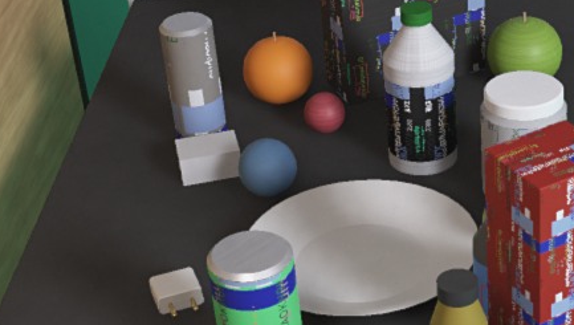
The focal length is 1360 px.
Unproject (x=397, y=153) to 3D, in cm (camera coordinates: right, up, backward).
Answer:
(10.8, 0.9, -134.0)

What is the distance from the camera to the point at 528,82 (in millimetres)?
1246

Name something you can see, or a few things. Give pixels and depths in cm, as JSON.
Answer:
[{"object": "ball", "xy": [324, 113], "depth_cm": 140.0}, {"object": "block", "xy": [208, 157], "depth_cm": 135.4}, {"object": "can", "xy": [192, 74], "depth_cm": 137.8}, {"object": "charger", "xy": [176, 291], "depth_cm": 118.0}]

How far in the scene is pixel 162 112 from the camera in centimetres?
150.3

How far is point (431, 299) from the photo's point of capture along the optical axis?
45.84 inches

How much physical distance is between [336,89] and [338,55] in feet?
0.174

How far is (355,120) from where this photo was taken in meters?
1.446

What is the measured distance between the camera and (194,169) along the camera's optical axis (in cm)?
135.8

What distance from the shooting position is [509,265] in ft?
3.277

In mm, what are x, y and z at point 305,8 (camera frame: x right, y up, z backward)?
(23, 191, -1700)

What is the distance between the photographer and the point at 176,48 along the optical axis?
1364 millimetres

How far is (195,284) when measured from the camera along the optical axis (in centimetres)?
118.6
